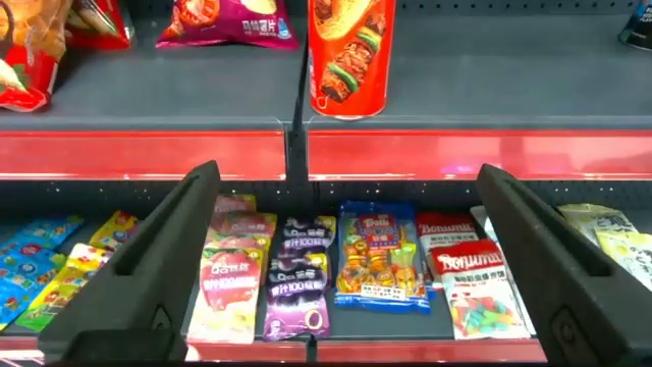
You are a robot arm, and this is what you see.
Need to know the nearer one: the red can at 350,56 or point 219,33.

the red can at 350,56

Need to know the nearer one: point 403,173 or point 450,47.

point 403,173

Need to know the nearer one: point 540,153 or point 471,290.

point 540,153

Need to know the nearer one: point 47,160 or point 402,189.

point 47,160

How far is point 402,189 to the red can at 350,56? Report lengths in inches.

19.9 inches

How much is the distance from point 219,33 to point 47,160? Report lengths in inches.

8.6 inches

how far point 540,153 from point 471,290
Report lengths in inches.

15.2 inches

